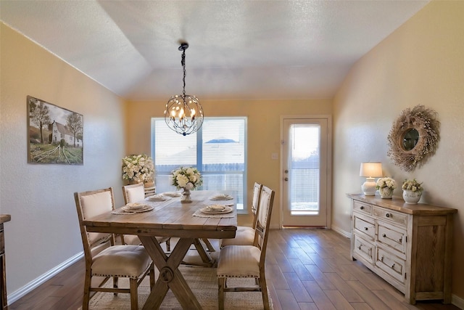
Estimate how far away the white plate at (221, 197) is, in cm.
260.2
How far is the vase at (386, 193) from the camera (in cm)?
252.0
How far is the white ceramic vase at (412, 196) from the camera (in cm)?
217.8
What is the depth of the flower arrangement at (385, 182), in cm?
252.3
